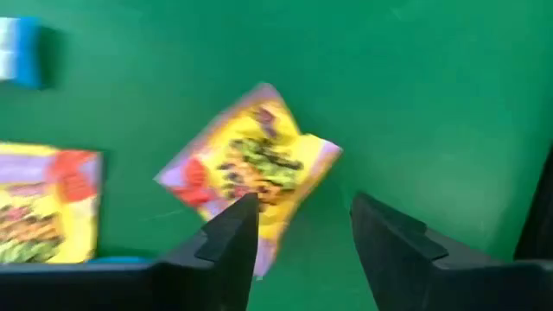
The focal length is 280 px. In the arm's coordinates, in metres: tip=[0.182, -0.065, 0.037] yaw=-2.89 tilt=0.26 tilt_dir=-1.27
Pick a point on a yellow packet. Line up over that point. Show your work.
Yellow packet: at (251, 155)
Going straight down, the gripper lands at: (304, 189)
Offset right in the picture ≈ -0.025 m
Offset up in the picture ≈ 0.016 m
Picture right, in the arm's axes = (cos(yaw), sin(yaw)) = (cos(-2.89), sin(-2.89)) = (-0.969, -0.249)
Picture up, in the arm's axes = (-sin(yaw), cos(yaw)) = (0.249, -0.969)
Move = offset right * picture right + offset up * picture up = -0.025 * (-0.969, -0.249) + 0.016 * (0.249, -0.969) = (0.028, -0.009) m
Goal = tip + move = (0.182, -0.065) + (0.028, -0.009) = (0.210, -0.074) m
Distance to move = sqrt(0.028^2 + (-0.009)^2) = 0.029 m
Lined up already (within 0.02 m)? 0.029 >= 0.02, so no
